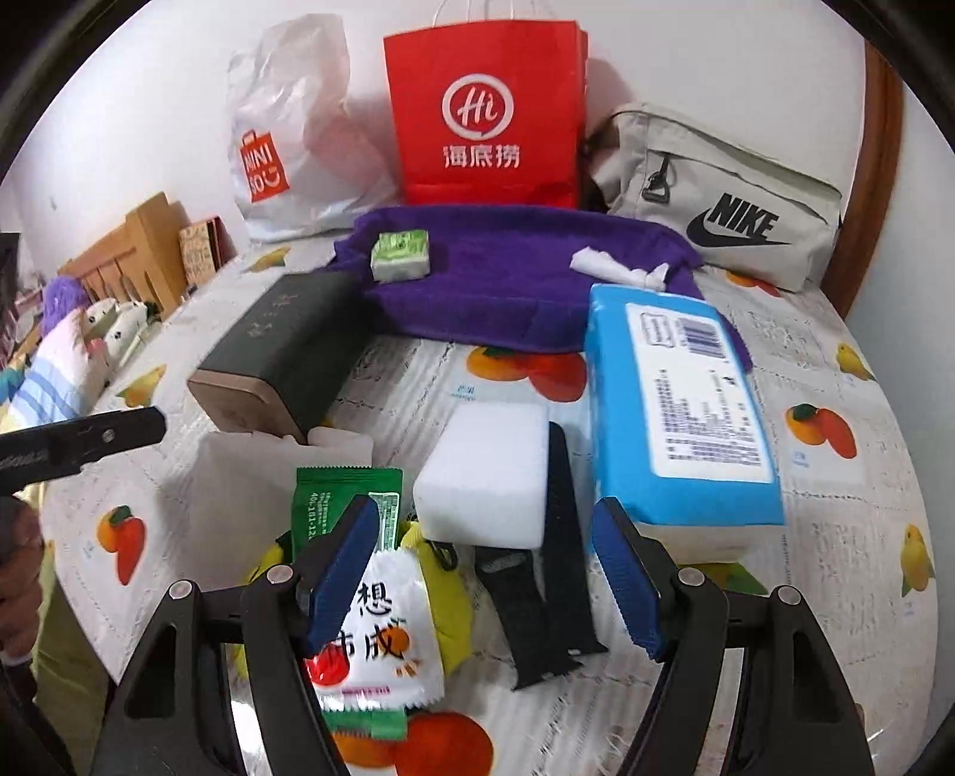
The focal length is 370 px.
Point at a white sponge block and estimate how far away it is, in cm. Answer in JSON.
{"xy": [482, 483], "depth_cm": 12.8}
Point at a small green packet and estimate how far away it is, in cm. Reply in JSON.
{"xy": [326, 489], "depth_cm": 16.1}
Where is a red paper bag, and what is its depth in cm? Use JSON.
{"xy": [489, 106], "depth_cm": 31.3}
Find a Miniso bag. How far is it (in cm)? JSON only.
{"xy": [306, 171], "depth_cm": 34.1}
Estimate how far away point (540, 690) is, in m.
0.123
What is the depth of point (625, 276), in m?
0.287
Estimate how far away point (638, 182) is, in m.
0.345
